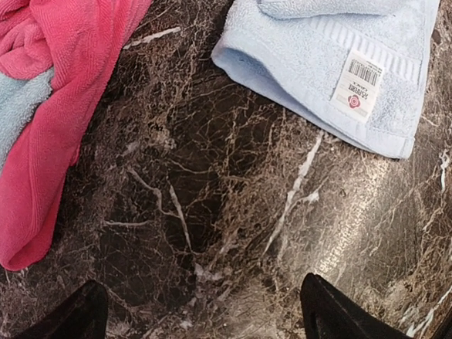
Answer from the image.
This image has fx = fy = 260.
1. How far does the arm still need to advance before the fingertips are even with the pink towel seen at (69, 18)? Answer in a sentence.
The forward distance from the fingertips along the approach axis to the pink towel seen at (69, 18) is 76 mm.
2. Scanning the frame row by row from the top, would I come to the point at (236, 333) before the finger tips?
No.
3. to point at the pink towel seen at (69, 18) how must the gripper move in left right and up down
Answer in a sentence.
Pointing the fingers straight at the pink towel seen at (69, 18) calls for a shift of 73 mm left and 106 mm up.
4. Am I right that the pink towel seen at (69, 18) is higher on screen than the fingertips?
Yes.
